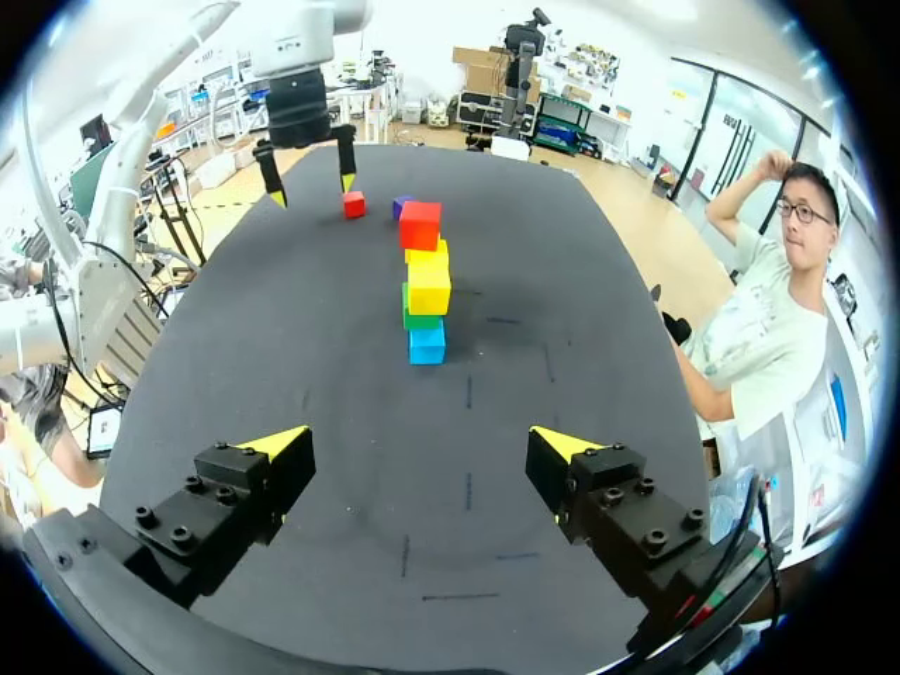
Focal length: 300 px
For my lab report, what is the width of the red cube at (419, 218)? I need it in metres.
0.03 m wide.
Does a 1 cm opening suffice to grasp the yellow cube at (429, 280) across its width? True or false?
False.
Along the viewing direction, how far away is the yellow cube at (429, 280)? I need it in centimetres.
It's about 22 cm away.
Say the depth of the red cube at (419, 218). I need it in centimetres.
Estimated at 22 cm.
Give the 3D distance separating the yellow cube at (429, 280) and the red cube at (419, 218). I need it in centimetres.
Around 5 cm, point to point.
